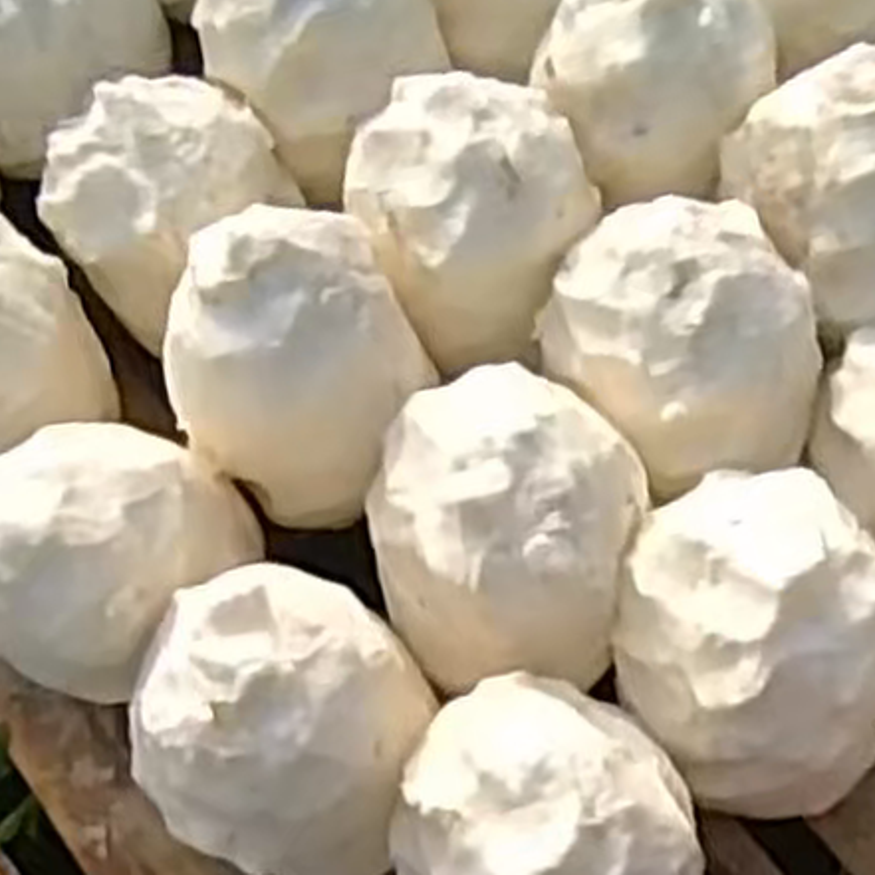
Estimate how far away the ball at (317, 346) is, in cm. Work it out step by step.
Opposite edges: (299, 208), (299, 528)
Physical span ≈ 10.1 cm
Span in pixels = 528 - 208 = 320 px
Focal length ≈ 1550 px
Depth = focal length * physical span / span in pixels = 1550 * 10.1 / 320 = 48.9 cm
